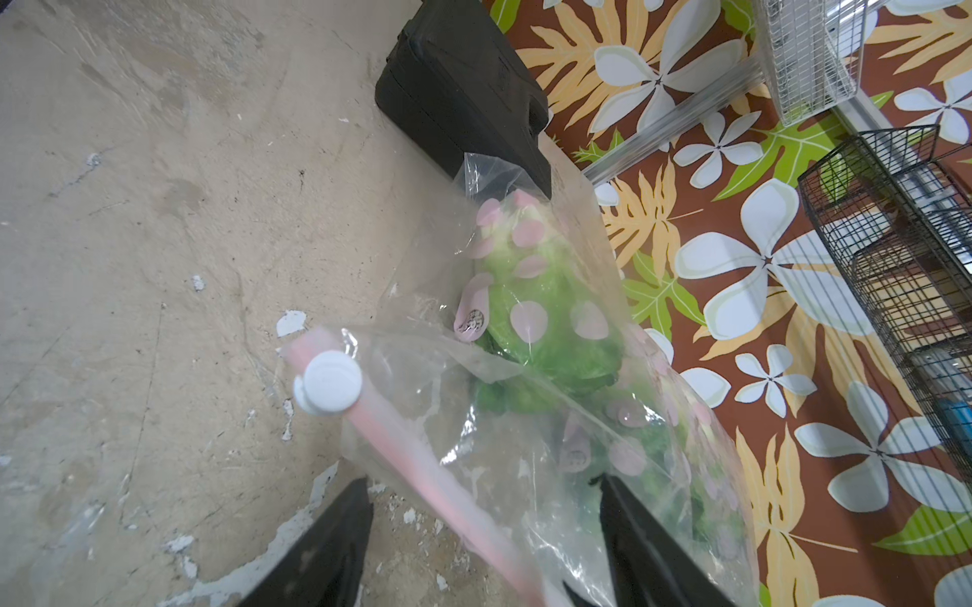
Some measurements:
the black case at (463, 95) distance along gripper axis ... 27.0 cm
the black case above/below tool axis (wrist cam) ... up 10.6 cm
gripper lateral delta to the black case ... left 2.0 cm
